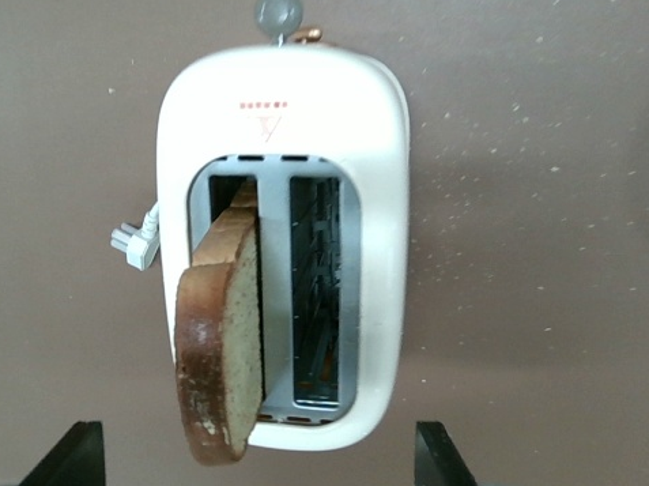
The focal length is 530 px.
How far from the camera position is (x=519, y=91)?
1.251 feet

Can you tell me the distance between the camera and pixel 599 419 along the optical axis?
1.470 feet

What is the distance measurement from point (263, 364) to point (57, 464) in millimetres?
175

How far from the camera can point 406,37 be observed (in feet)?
1.24

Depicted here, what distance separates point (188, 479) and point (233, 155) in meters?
0.39

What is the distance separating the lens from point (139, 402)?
0.50m

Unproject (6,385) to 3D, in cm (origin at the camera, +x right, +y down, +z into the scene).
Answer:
(-32.1, 14.4, 51.3)

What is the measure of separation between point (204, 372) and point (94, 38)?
0.32m

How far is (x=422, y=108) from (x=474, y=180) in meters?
0.07

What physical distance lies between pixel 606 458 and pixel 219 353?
399mm

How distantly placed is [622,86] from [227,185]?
285 mm

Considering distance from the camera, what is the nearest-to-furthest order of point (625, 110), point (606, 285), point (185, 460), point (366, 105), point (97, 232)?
point (366, 105), point (625, 110), point (606, 285), point (97, 232), point (185, 460)

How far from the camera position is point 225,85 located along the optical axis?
0.800 ft

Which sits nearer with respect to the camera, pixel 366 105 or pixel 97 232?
pixel 366 105

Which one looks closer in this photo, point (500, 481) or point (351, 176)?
point (351, 176)

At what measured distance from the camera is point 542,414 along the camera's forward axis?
45.3 centimetres

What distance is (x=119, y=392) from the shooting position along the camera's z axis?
49.8 cm

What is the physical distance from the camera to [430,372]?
45.4cm

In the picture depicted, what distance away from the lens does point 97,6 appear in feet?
1.30

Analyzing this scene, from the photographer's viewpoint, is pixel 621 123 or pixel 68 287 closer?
pixel 621 123

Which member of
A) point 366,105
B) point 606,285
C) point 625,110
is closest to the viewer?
point 366,105

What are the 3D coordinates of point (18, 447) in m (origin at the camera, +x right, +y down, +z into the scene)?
(-0.321, 0.214, 0.534)

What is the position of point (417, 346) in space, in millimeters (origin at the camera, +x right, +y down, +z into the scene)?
(77, 86, 448)
